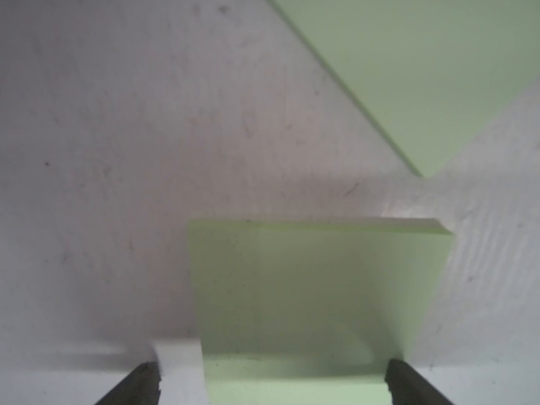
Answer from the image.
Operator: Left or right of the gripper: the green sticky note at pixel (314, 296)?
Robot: Looks like right.
